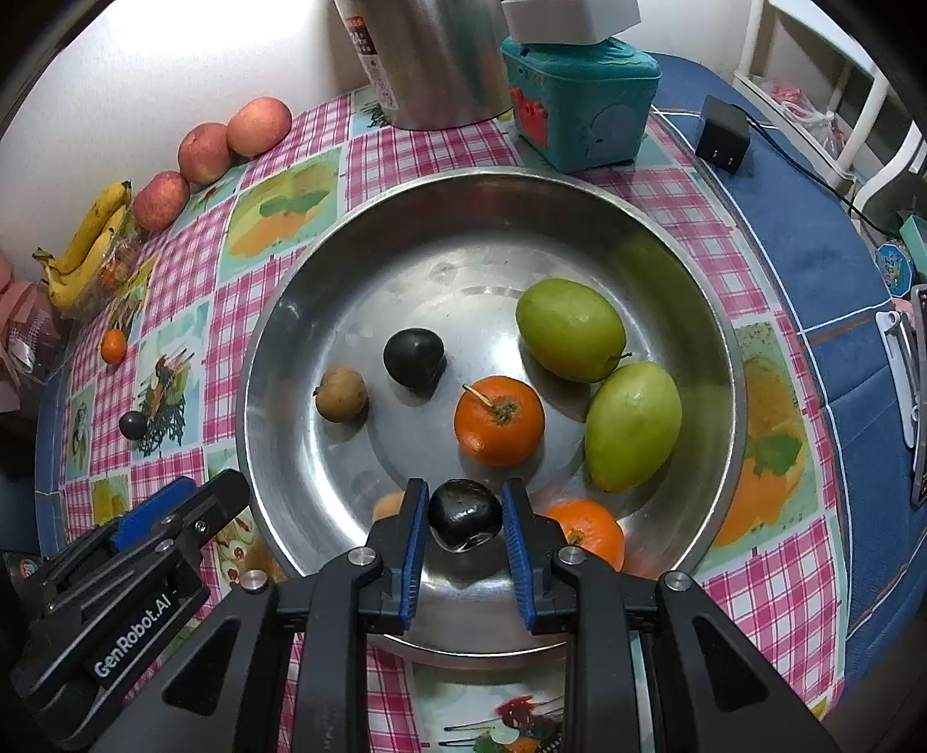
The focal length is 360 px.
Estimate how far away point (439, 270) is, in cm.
18.7
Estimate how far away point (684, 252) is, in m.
0.132
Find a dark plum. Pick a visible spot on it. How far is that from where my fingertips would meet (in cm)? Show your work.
Where the fingertips would meet: pixel (464, 496), depth ≈ 12.9 cm
Dark plum: pixel (465, 514), depth ≈ 11.5 cm
Ahead = object depth − fingertip depth = 11.5 − 12.9 = -1.4 cm
Right of the fingertips ≈ 0.0 cm
Down from the fingertips ≈ 0.3 cm
Straight-line distance = √(ahead² + right² + down²) = √((-1.4)² + 0.0² + 0.3²) = 1.4 cm
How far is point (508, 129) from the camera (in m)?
0.214
